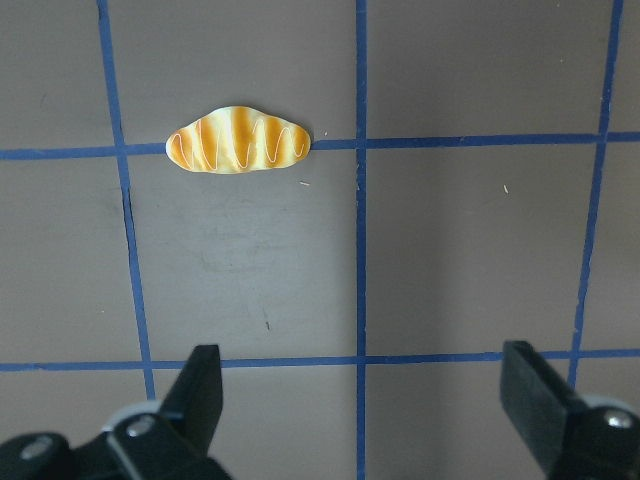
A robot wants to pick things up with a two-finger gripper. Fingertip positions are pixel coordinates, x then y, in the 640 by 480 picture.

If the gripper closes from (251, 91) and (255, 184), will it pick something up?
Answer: Yes

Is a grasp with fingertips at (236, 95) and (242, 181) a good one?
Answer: Yes

